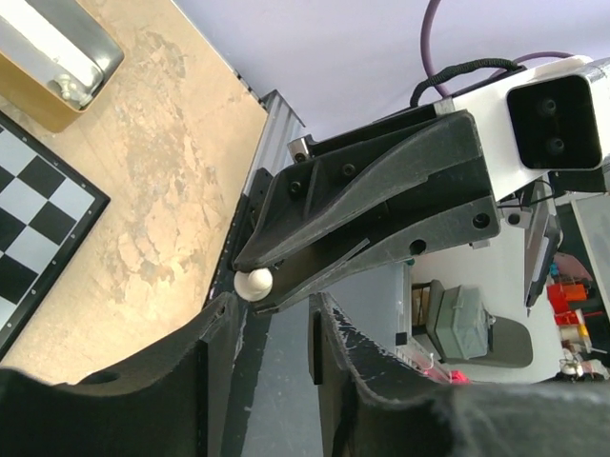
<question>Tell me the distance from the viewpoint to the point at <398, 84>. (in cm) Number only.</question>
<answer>73.2</answer>
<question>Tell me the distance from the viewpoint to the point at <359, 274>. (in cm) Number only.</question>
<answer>85.5</answer>
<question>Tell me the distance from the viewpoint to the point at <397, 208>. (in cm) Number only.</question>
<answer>20.7</answer>
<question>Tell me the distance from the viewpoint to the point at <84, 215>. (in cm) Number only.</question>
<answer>39.8</answer>
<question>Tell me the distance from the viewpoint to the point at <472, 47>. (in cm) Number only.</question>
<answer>66.5</answer>
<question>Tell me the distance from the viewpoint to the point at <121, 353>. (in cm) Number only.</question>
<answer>40.7</answer>
